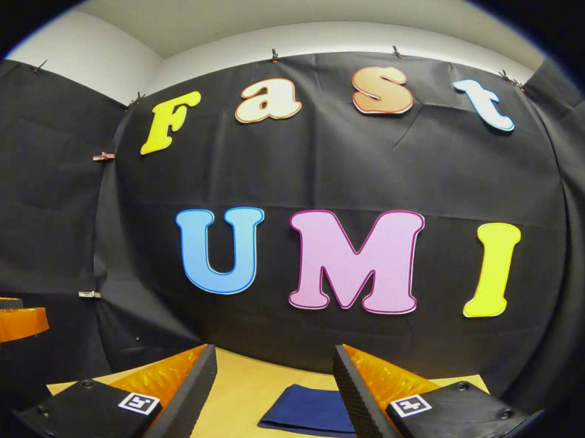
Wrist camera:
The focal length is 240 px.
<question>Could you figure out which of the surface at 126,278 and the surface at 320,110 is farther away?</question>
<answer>The surface at 126,278.</answer>
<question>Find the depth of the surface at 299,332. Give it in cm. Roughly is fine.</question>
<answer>67 centimetres.</answer>
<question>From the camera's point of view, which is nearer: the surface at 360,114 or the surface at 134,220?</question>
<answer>The surface at 360,114.</answer>
